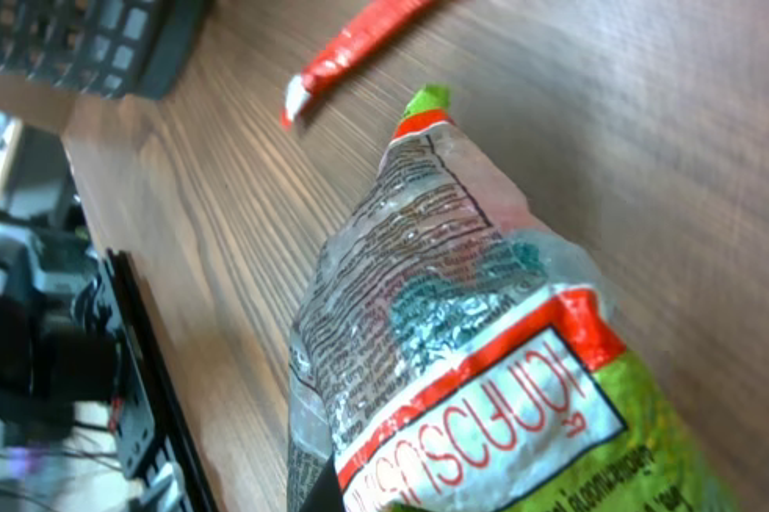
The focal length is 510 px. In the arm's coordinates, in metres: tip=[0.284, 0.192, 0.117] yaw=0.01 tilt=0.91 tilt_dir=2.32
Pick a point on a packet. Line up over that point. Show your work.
Packet: at (481, 404)
Spot straight below the gripper: (599, 425)
Gap right in the image ≈ 0.029 m (measured in the arm's xy plane; from this camera angle, the point appears left of the landing spot)
Gap up in the image ≈ 0.013 m
Image right, in the arm's axes = (cos(yaw), sin(yaw)) = (cos(0.01), sin(0.01)) = (1.000, 0.010)
Image up, in the arm's axes = (-sin(yaw), cos(yaw)) = (-0.010, 1.000)
Move = gap right × image right + gap up × image up = 0.029 × (1.000, 0.010) + 0.013 × (-0.010, 1.000) = (0.029, 0.013) m
New position = tip + move = (0.284, 0.192) + (0.029, 0.013) = (0.313, 0.205) m
Distance to move = √(0.029² + 0.013²) = 0.032 m
Lined up to begin with (within 0.02 m)? 0.032 ≥ 0.02, so no
